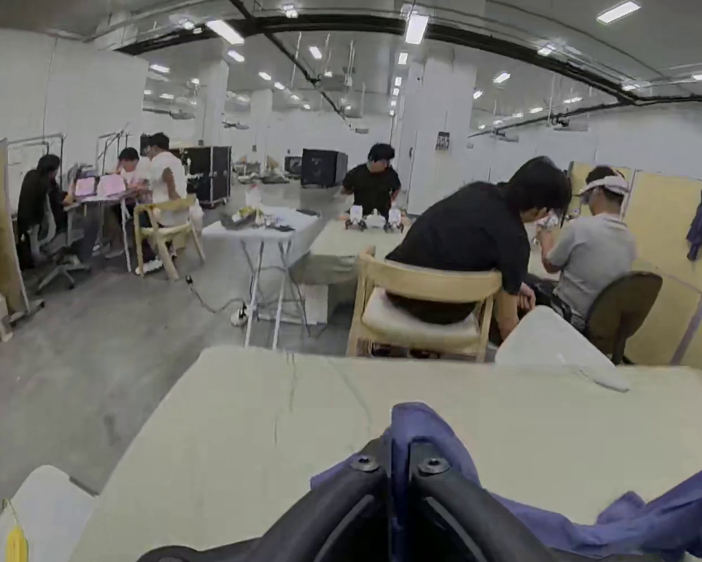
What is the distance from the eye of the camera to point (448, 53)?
5.140 metres

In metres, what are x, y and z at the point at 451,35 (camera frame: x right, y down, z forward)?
(1.533, -4.371, 4.449)

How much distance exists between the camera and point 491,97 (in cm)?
642.9

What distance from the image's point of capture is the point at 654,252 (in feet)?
4.855

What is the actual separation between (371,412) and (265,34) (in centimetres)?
696.5

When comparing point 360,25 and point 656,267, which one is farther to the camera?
point 360,25

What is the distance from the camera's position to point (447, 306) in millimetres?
1132

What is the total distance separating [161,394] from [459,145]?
6.212 metres

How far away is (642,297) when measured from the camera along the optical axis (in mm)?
988

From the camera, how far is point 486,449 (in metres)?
0.582

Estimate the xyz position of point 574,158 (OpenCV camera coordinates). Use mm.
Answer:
(2247, -1329, 2639)

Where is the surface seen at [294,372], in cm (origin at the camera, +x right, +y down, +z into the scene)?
(-15.5, 23.7, 82.7)

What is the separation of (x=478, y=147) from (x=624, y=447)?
7.314m

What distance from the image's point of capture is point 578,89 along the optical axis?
5.604 meters

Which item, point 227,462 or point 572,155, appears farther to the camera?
point 572,155

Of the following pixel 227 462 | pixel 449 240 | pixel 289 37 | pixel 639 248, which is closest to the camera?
pixel 227 462

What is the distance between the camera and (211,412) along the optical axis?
0.656m

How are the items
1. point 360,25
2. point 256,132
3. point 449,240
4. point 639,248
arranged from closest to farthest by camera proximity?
point 449,240 → point 639,248 → point 360,25 → point 256,132

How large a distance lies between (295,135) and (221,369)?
307.74 inches

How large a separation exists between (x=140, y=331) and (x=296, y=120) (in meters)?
6.997

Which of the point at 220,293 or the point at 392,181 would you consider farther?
the point at 392,181

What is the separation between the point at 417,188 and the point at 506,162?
2426 mm

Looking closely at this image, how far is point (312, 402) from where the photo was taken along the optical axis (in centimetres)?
72.0
